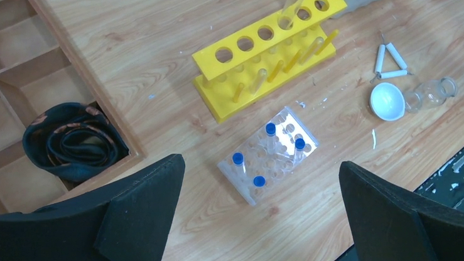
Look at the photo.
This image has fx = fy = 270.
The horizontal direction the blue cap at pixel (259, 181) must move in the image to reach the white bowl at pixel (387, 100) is right.
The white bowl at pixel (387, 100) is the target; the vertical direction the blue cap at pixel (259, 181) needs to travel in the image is up.
